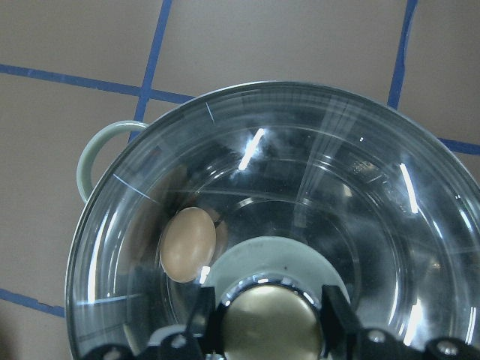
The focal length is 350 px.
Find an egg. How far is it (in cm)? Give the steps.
Location: (189, 238)
Opposite edges: (171, 278), (204, 211)
Apparent size = sqrt((204 - 171)**2 + (278 - 211)**2) = 75 px
Real size ~ 5.7 cm
Distance = focal length * real size / apparent size = 350 * 5.7 / 75 = 26.6 cm
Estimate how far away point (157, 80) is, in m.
0.364
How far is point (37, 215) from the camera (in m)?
0.368
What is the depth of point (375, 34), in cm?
33.7
